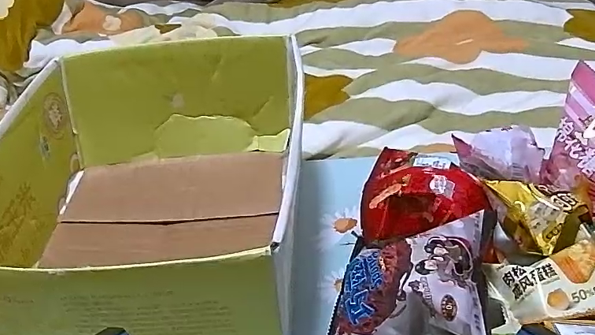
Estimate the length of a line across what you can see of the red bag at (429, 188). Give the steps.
True size ≈ 9.3 cm
Opposite edges: (362, 199), (478, 181)
Size in the image = sqrt((478 - 362)^2 + (199 - 181)^2) = 117 px
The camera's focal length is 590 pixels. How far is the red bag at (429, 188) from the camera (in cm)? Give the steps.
Distance = focal length * true size / size in the image = 590 * 9.3 / 117 = 46.9 cm
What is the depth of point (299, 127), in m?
0.415
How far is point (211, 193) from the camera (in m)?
0.545
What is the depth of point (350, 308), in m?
0.389
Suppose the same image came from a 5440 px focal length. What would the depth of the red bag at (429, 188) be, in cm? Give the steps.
Distance = focal length * true size / size in the image = 5440 * 9.3 / 117 = 432.4 cm
